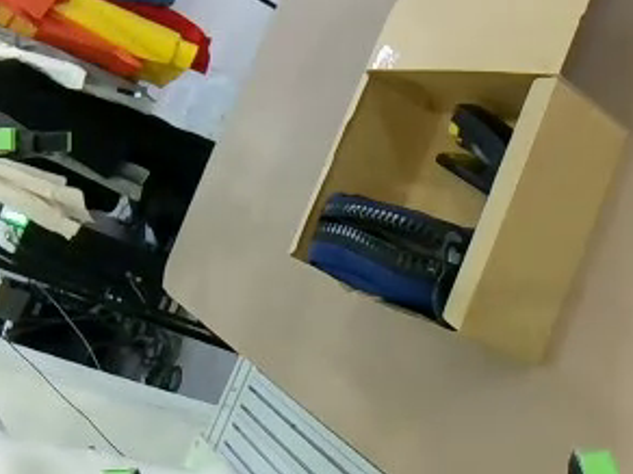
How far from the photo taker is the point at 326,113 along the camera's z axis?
2.991 ft

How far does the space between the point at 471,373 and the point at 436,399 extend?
3.8 centimetres

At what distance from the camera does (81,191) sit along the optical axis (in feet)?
6.907

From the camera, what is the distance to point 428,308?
21.04 inches

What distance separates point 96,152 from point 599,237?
5.749 ft

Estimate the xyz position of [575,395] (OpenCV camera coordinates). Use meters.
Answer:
(0.171, 0.105, 0.494)

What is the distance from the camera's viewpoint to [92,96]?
2.019 m

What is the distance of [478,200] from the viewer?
647 millimetres

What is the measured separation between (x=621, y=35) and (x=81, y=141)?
1706mm

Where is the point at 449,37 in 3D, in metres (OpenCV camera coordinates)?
(0.107, -0.162, 0.617)

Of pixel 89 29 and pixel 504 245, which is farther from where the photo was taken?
pixel 89 29

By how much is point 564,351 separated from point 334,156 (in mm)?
280

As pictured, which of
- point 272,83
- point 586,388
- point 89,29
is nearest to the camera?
point 586,388

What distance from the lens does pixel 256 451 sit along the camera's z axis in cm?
103.1

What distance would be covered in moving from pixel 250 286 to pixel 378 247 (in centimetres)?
37.1

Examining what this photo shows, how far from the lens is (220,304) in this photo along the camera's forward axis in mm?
957

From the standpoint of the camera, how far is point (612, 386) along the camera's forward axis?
47.2cm

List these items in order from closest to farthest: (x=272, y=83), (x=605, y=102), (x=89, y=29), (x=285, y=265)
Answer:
1. (x=605, y=102)
2. (x=285, y=265)
3. (x=272, y=83)
4. (x=89, y=29)

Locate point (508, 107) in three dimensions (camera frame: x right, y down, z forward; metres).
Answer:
(0.155, -0.106, 0.619)

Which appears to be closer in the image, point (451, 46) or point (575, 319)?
point (575, 319)

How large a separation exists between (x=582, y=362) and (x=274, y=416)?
0.600 m

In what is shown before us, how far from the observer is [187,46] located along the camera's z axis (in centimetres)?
201.7
